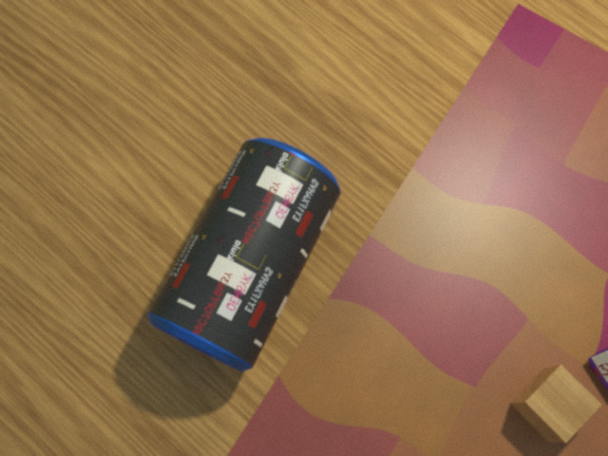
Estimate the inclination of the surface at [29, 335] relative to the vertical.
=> ~90°
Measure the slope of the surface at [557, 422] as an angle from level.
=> ~0°
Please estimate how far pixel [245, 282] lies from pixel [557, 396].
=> ~18.4 centimeters
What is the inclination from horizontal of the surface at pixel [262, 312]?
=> ~53°
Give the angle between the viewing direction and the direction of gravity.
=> ~16°
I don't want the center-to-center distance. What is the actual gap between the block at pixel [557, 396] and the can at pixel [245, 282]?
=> ~14.3 centimeters
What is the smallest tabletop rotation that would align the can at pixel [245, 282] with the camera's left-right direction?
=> ~64°
